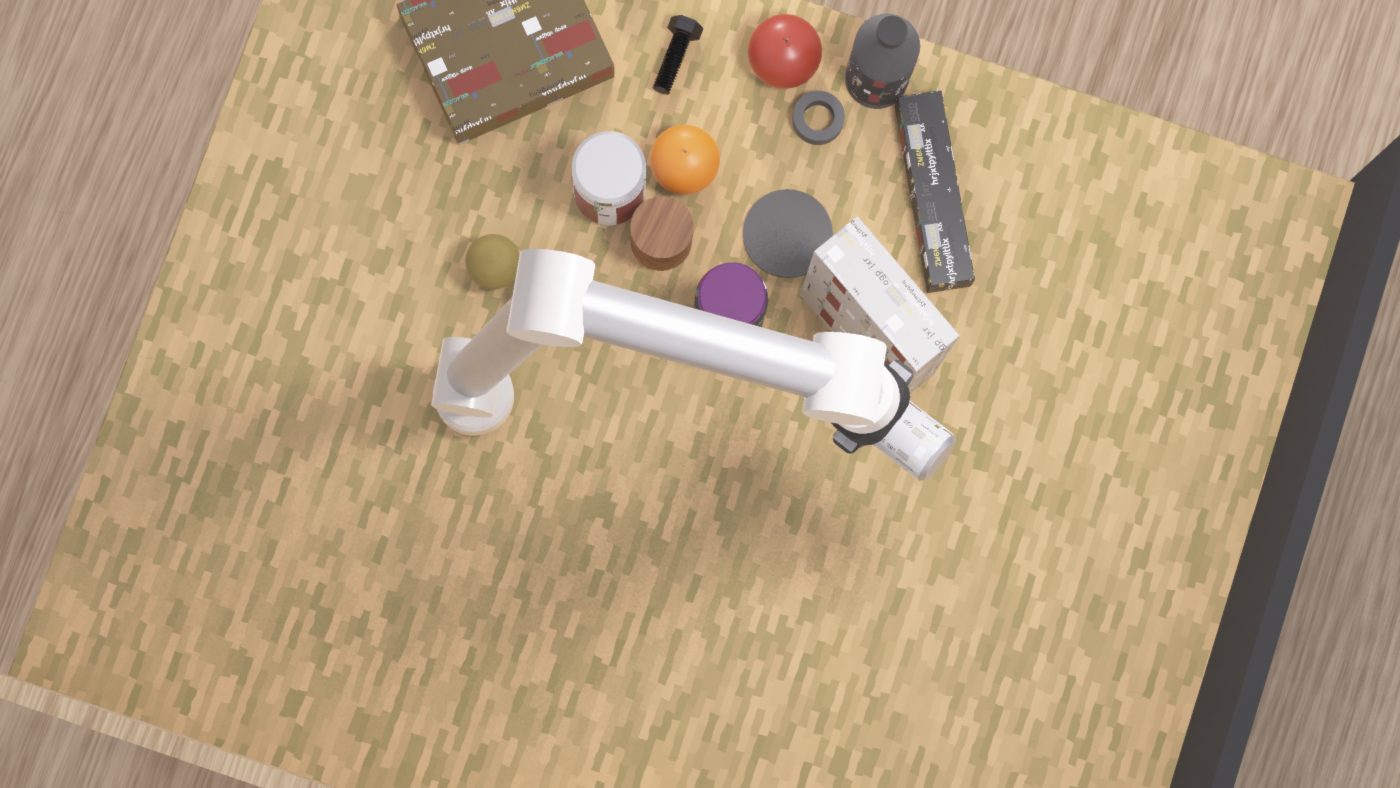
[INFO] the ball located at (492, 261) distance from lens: 2.86 metres
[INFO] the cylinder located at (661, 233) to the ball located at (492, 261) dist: 0.17 metres
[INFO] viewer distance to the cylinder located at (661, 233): 2.86 metres
